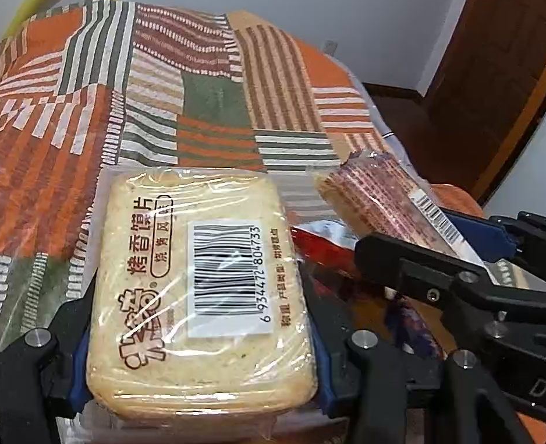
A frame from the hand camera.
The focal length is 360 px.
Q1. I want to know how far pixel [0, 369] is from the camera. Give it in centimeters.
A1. The photo places pixel [0, 369] at a depth of 5.5 centimetres.

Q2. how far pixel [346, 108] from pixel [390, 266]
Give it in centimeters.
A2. The distance separating pixel [346, 108] and pixel [390, 266] is roughly 52.5 centimetres.

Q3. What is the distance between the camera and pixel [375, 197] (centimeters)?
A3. Measured from the camera, pixel [375, 197] is 14.0 centimetres away.

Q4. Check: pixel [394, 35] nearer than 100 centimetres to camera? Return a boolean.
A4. False

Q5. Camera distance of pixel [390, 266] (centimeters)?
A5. Pixel [390, 266] sits 12.4 centimetres from the camera.

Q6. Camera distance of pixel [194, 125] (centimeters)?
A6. The z-distance from the camera to pixel [194, 125] is 46.2 centimetres.

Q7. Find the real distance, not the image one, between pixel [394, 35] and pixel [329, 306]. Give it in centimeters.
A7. A straight line from pixel [394, 35] to pixel [329, 306] would be 214.4 centimetres long.

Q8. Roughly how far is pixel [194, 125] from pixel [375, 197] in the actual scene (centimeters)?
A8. The real-world distance between pixel [194, 125] and pixel [375, 197] is approximately 37.5 centimetres.

